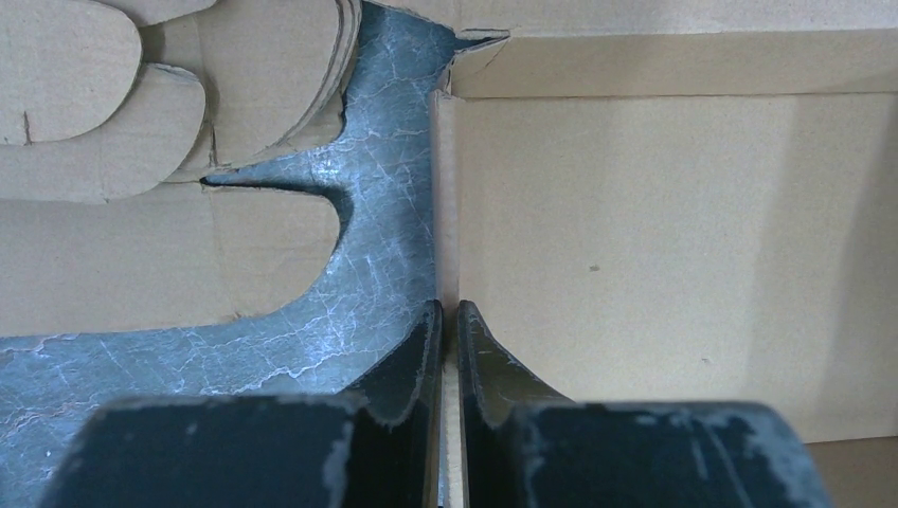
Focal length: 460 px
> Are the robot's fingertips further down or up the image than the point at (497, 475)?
up
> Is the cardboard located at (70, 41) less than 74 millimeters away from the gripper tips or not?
no
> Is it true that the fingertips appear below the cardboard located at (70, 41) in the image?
yes
